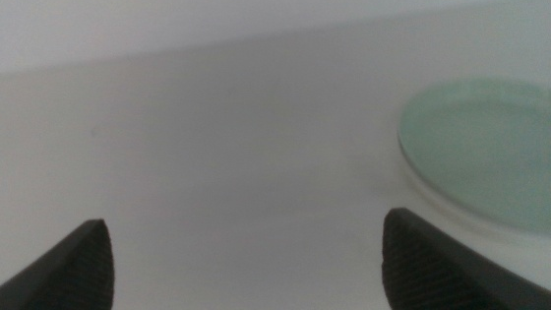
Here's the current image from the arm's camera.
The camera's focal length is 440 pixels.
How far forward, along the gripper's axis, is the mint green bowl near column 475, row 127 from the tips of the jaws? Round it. 32 cm
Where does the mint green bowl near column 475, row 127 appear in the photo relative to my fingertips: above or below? above
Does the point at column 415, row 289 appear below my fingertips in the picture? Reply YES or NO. YES
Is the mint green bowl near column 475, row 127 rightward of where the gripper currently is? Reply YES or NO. YES
